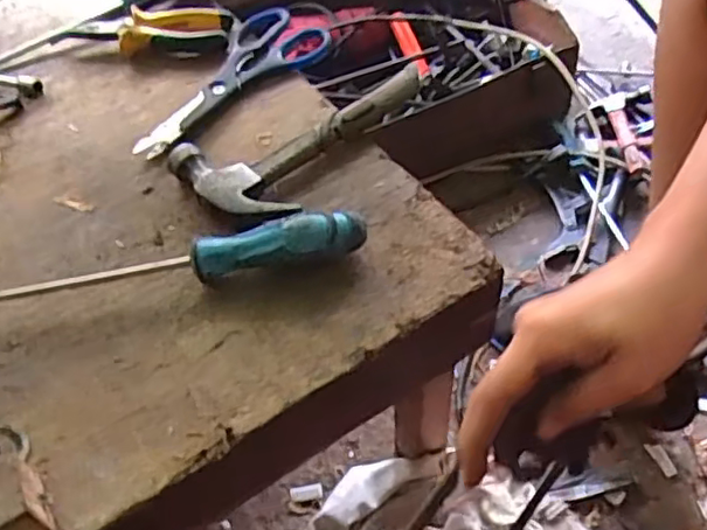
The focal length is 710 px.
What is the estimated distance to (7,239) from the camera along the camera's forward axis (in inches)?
19.56

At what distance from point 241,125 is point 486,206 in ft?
1.469

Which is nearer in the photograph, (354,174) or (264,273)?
(264,273)

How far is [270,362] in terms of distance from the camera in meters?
0.422

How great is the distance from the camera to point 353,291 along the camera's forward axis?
453mm

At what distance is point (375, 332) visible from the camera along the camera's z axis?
43.1cm

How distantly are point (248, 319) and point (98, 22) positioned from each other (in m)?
0.355

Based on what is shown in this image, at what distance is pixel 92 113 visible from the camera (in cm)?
58.4

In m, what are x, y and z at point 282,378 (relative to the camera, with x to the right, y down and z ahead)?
(-0.042, 0.067, 0.416)

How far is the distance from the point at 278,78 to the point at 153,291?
0.747 ft

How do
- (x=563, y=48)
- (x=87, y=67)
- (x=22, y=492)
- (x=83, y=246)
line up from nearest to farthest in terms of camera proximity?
1. (x=22, y=492)
2. (x=83, y=246)
3. (x=87, y=67)
4. (x=563, y=48)

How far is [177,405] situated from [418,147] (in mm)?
609

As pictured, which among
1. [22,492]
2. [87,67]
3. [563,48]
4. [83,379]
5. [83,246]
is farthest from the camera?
[563,48]

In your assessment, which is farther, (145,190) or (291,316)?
(145,190)

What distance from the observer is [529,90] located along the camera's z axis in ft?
3.081

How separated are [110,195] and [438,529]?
15.96 inches

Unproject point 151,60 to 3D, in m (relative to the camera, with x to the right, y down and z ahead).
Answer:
(-0.175, -0.178, 0.612)

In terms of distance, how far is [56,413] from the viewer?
41.1cm

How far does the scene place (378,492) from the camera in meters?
0.661

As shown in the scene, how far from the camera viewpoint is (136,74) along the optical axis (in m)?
0.604

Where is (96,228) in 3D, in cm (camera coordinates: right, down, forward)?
(-18.1, -2.6, 49.9)

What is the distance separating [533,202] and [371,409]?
1.681 feet

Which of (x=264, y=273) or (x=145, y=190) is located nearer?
(x=264, y=273)
